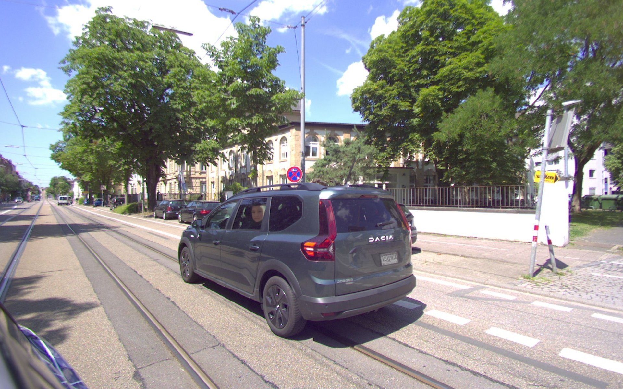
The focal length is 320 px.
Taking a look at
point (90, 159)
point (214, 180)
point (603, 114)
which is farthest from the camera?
point (90, 159)

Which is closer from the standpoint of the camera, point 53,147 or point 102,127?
point 102,127

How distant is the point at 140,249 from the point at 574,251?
468 inches

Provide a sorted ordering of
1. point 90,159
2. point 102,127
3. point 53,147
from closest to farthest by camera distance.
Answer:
point 102,127 → point 90,159 → point 53,147

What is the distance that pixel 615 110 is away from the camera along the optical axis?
12431 millimetres

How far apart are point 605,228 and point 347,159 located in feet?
46.2

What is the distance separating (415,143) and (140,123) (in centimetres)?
2233

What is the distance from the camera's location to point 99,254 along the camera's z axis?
8.74 metres

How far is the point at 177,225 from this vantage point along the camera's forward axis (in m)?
19.6

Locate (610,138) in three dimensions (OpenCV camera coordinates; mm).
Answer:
(11254, -1972, 12009)

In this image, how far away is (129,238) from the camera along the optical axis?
12356mm

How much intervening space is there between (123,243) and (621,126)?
59.5ft

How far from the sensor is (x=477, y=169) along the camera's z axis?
18.1 m

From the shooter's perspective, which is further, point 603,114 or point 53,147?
point 53,147

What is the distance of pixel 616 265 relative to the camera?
6.84 metres

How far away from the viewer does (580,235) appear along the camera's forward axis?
1097cm

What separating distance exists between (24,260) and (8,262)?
0.30 m

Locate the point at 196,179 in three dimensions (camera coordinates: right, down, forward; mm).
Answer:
(-18025, -2304, 53009)

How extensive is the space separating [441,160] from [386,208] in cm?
2209

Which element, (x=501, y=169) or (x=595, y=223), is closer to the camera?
(x=595, y=223)

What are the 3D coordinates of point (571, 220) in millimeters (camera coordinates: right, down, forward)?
(7565, 751, 9238)

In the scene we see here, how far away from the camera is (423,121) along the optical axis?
20.6 m

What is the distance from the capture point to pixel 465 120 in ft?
54.0
